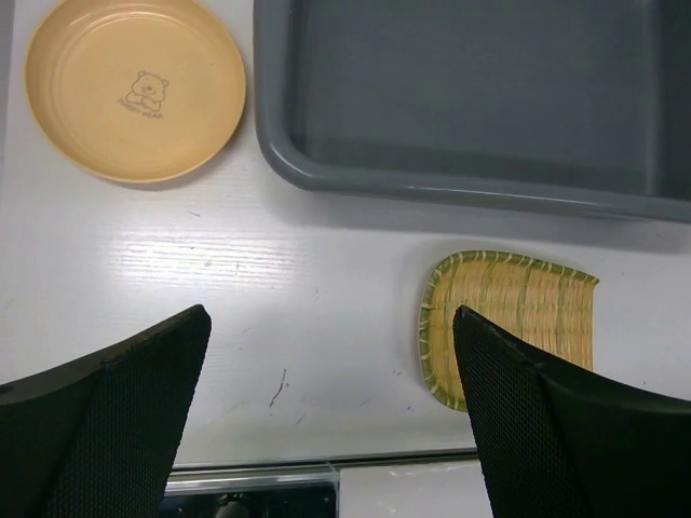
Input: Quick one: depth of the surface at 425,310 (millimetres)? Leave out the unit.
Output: 430
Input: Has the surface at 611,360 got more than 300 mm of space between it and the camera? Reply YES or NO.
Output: YES
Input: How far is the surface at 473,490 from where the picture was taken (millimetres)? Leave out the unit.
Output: 454
